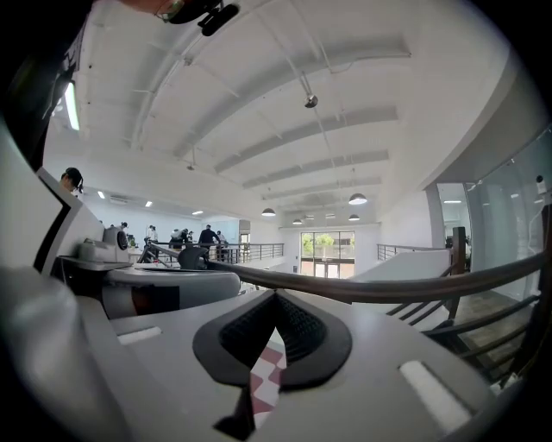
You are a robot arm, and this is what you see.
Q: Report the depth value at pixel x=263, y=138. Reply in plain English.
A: Pixel x=263, y=138 appears at a camera distance of 2.963 m.
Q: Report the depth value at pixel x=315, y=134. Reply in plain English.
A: Pixel x=315, y=134 appears at a camera distance of 2.607 m.
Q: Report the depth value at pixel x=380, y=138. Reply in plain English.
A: Pixel x=380, y=138 appears at a camera distance of 2.407 m.
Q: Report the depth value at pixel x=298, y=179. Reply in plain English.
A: Pixel x=298, y=179 appears at a camera distance of 4.442 m.
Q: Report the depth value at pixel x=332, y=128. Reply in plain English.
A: Pixel x=332, y=128 appears at a camera distance of 2.397 m.
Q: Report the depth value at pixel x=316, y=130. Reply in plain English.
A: Pixel x=316, y=130 appears at a camera distance of 2.573 m.
